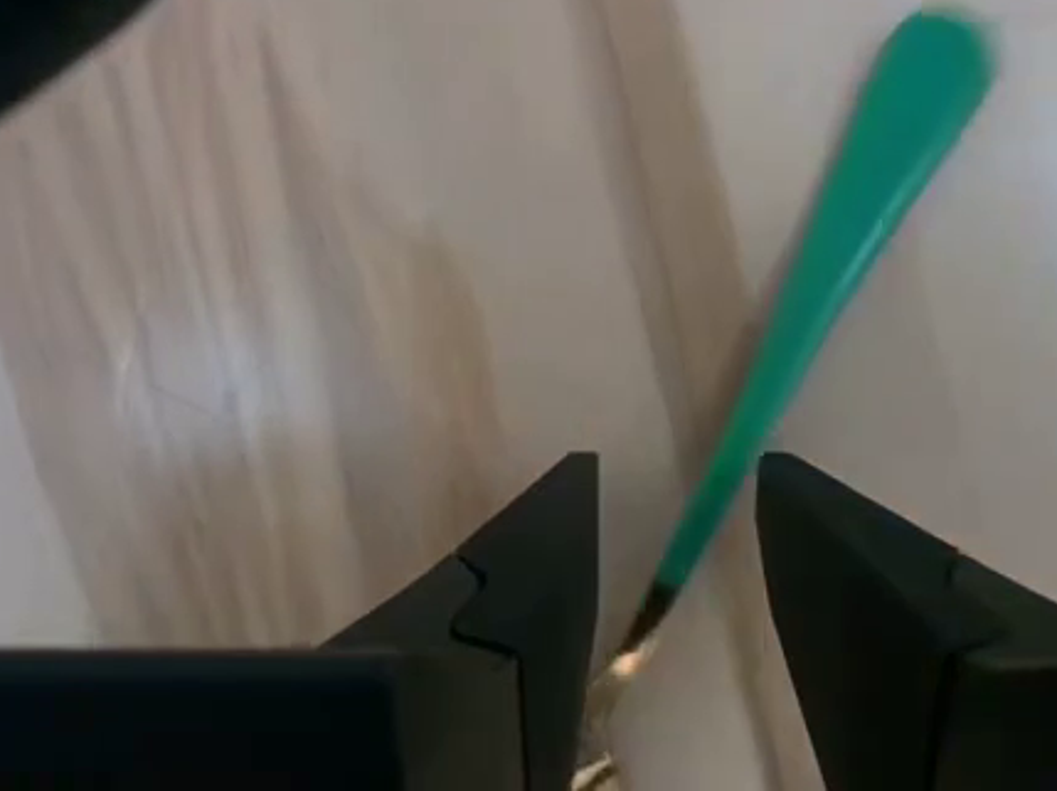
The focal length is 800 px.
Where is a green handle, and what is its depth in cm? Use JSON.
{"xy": [927, 87], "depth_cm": 12.4}
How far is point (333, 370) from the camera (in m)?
0.116
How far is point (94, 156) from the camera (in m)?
0.112
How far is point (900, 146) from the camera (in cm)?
12.3
